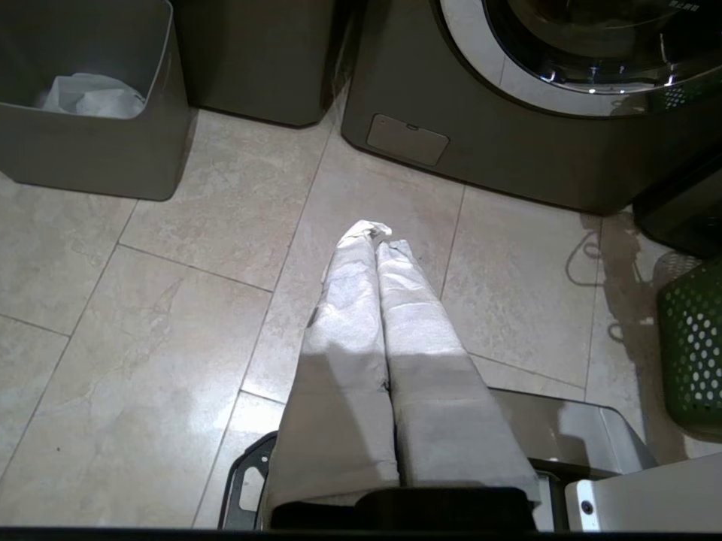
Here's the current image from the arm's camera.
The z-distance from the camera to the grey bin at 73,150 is eighty-four centimetres.
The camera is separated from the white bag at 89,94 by eighty-eight centimetres.
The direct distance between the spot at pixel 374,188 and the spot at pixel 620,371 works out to sixty-six centimetres.
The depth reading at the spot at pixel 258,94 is one hundred five centimetres.
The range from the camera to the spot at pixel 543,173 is one hundred eight centimetres.
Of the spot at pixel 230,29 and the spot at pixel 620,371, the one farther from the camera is the spot at pixel 620,371.
